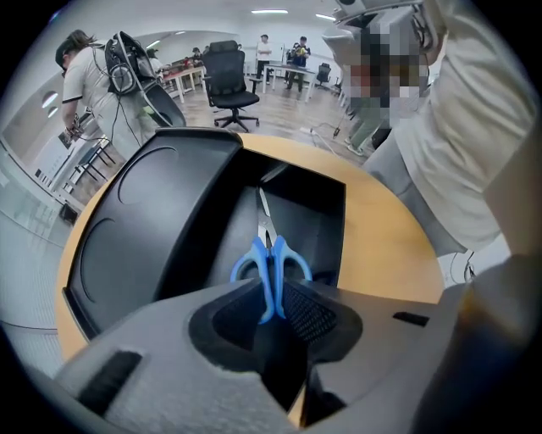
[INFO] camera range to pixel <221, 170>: 4.4 inches
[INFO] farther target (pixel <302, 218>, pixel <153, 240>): Pixel <302, 218>
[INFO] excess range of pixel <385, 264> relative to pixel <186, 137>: 1.2 inches
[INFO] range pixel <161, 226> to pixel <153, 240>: 0.5 inches
